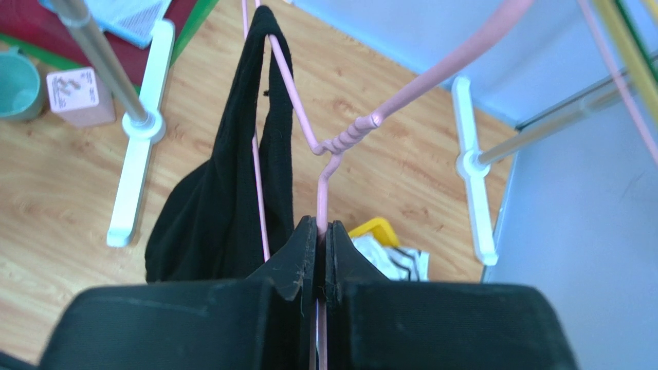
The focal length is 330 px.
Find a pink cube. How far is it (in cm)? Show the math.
Location: (78, 93)
Edge pixels: (75, 69), (85, 126)
Apparent size = sqrt((85 - 75)**2 + (126 - 69)**2) = 58 px
Actual size ~ 8.1 cm
Distance from the camera = focal length * actual size / apparent size = 330 * 8.1 / 58 = 46.1 cm
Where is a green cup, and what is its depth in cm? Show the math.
Location: (21, 86)
Edge pixels: (22, 53), (22, 119)
Apparent size = 119 - 53 = 66 px
Actual size ~ 9.3 cm
Distance from the camera = focal length * actual size / apparent size = 330 * 9.3 / 66 = 46.5 cm
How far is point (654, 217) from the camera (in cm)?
41.5
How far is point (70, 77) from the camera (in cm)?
46.3
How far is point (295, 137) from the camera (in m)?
0.582
